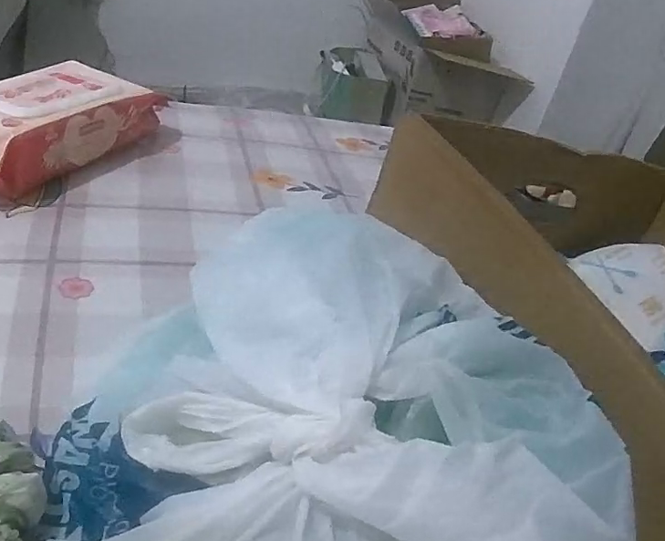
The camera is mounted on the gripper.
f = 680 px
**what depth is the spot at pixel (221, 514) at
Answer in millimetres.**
194 mm

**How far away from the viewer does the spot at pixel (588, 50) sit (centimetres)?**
156.0 cm

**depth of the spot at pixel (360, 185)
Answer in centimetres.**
57.5 cm

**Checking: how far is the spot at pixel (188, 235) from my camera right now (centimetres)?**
44.6 cm

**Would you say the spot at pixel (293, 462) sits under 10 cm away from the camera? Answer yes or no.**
no

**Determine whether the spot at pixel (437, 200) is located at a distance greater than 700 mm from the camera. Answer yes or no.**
no

